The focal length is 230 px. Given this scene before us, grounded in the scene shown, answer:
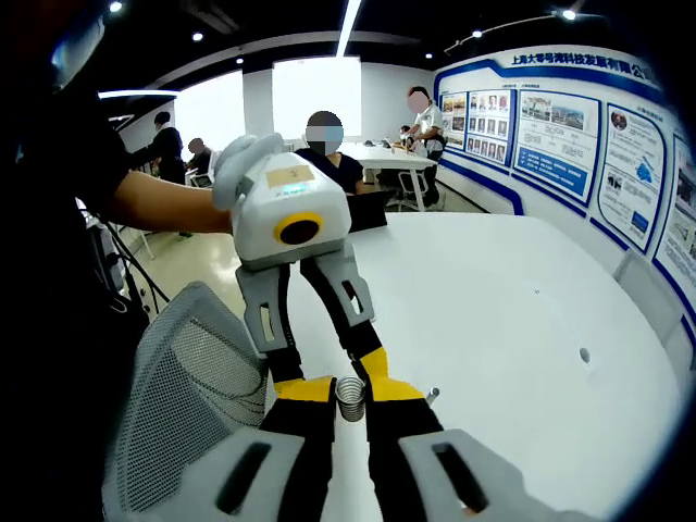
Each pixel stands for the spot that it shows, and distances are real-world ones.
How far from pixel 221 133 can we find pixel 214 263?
3362mm

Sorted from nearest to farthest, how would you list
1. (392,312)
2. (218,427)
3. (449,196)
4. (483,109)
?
(218,427)
(392,312)
(483,109)
(449,196)

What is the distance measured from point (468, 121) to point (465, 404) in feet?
12.963

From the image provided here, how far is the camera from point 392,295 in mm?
448

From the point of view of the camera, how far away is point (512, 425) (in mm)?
206

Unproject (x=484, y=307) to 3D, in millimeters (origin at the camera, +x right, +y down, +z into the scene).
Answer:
(269, 77, 408)

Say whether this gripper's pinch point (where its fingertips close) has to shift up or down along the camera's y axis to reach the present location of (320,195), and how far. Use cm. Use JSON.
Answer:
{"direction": "up", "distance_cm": 10.0}

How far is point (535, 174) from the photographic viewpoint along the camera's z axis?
1773 mm

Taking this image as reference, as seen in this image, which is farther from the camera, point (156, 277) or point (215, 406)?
point (156, 277)

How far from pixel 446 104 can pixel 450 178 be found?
1.489 meters

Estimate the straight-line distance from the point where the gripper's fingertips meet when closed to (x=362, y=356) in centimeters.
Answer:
2.8

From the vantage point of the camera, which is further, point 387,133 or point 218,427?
point 387,133

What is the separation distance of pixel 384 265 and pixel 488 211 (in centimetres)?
309.2

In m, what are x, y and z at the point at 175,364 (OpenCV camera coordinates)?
(-0.213, 0.115, 0.198)

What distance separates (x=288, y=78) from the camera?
3.148 metres

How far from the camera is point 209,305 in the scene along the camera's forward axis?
0.873 feet

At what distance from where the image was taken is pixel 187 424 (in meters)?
0.174

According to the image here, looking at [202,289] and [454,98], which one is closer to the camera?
[202,289]

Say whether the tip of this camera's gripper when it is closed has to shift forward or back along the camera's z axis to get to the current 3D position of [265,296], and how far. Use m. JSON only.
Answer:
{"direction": "forward", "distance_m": 0.026}

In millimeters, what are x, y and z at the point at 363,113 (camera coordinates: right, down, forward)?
(226, -3024, 3722)

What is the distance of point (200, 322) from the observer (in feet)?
0.824

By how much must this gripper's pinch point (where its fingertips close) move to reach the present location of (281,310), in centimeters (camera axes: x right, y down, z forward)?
(-5.5, -3.2, 3.1)

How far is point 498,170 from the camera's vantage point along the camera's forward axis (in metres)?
2.412

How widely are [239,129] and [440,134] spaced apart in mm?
3762

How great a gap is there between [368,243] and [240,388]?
0.474 m

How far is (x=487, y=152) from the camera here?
2.536 metres

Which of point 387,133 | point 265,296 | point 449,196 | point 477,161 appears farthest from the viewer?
point 387,133
